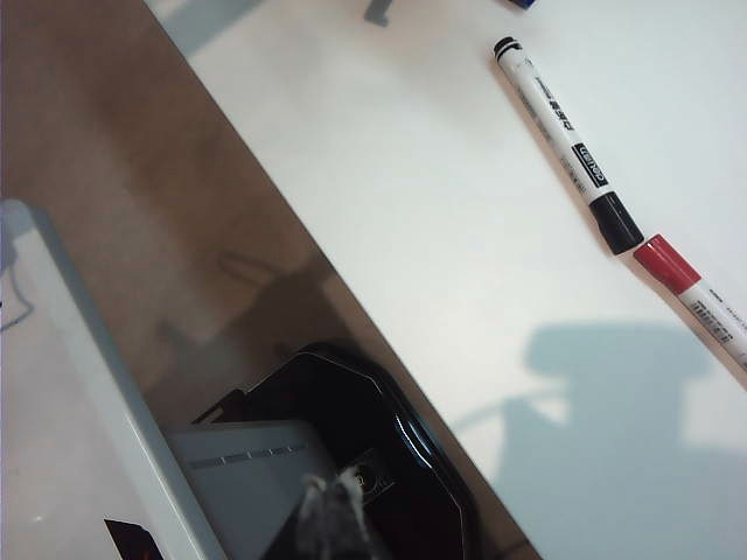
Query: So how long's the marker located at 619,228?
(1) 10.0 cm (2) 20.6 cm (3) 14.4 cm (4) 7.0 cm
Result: (3) 14.4 cm
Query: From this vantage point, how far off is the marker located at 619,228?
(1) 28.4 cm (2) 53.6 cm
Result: (1) 28.4 cm
